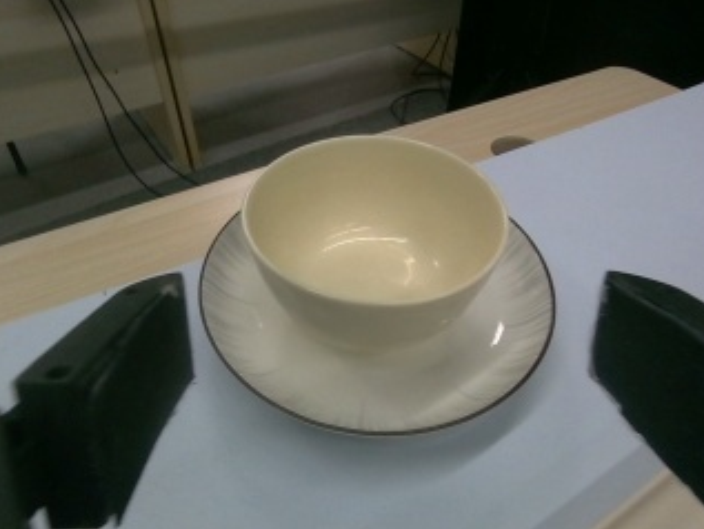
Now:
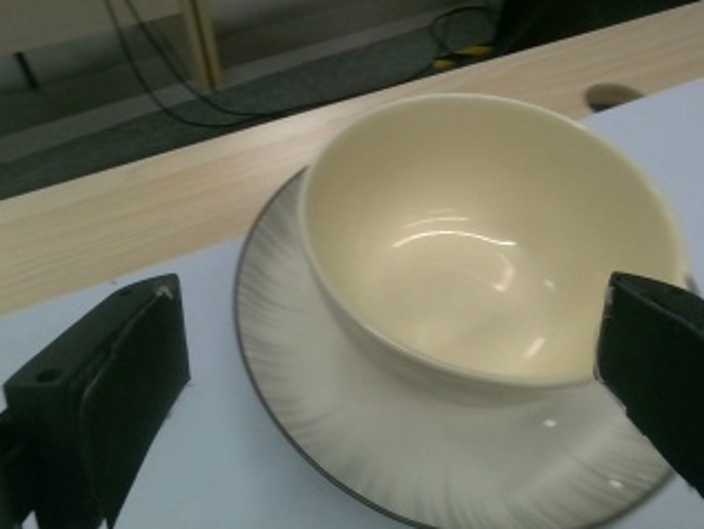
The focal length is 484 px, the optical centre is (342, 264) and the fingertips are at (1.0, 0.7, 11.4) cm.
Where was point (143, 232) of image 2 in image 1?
[129, 260]
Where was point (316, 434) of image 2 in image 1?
[267, 381]
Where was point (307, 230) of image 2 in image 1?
[251, 234]
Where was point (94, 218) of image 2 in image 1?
[88, 252]
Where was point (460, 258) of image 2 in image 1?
[371, 255]
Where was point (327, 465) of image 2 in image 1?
[275, 398]
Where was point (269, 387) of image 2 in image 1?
[229, 352]
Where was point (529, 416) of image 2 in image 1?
[429, 355]
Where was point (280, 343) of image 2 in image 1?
[237, 323]
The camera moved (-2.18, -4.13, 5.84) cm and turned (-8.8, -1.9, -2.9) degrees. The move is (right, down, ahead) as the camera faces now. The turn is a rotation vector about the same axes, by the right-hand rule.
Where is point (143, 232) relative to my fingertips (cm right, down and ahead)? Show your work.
Match in image 1: (129, 260)
Lens distortion: small
Without the rotation = (129, 260) rotated by (8.8, 1.9, 2.9) degrees = (147, 175)
Parallax in y = 175 - 232 = -57 px
Pixels from centre = 175 - 264 = -89 px
Depth = (focal length * move down - pixels from centre * move ahead) / parallax = (484 * (-4.13) - (-89) * 5.84) / (-57) = (-1998.92 - (-519.76)) / (-57) = -1479.16 / (-57) = 26.0 cm
Right of the camera = (x - centre x) * depth / focal length = (143 - 342) * 26.0 / 484 = -10.7 cm
Down from the camera = (y - centre y) * depth / focal length = (232 - 264) * 26.0 / 484 = -1.7 cm
From the fingertips = (right, down, depth) - fingertips = (-10.7, -1.7, 26.0) - (1.0, 0.7, 11.4) = (-11.7, -2.4, 14.6) cm
If I closed now, would that point be between the fingertips? no
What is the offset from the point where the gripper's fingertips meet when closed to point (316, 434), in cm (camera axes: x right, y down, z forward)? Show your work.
Match in image 1: (267, 381)
Lens distortion: small
Without the rotation = (267, 381) rotated by (8.8, 1.9, 2.9) degrees = (281, 301)
Parallax in y = 301 - 434 = -133 px
Pixels from centre = 301 - 264 = 37 px
Depth = (focal length * move down - pixels from centre * move ahead) / parallax = (484 * (-4.13) - 37 * 5.84) / (-133) = (-1998.92 - 216.08) / (-133) = -2215 / (-133) = 16.7 cm
Right of the camera = (x - centre x) * depth / focal length = (316 - 342) * 16.7 / 484 = -0.9 cm
Down from the camera = (y - centre y) * depth / focal length = (434 - 264) * 16.7 / 484 = 5.9 cm
From the fingertips = (right, down, depth) - fingertips = (-0.9, 5.9, 16.7) - (1.0, 0.7, 11.4) = (-1.9, 5.2, 5.3) cm
If I closed now, would that point be between the fingertips? no
